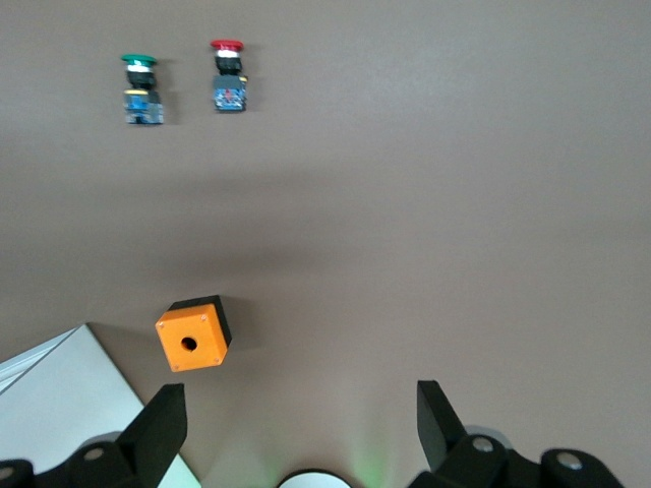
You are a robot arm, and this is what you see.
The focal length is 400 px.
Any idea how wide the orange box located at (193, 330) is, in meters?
about 0.093 meters
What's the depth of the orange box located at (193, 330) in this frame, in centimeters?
about 52.3 centimeters
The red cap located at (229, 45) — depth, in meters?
about 0.454 meters
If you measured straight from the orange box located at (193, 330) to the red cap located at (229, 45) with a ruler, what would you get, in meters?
about 0.359 meters
